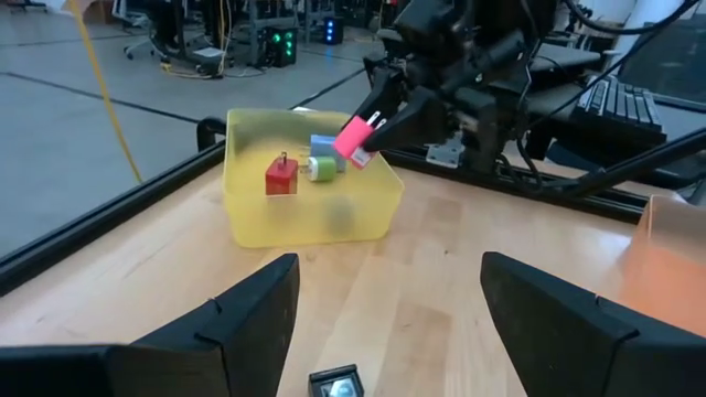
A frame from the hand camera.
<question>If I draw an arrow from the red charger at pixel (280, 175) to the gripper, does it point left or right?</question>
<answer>right</answer>
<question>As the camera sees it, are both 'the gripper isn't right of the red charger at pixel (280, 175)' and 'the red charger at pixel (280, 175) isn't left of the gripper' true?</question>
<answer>no</answer>
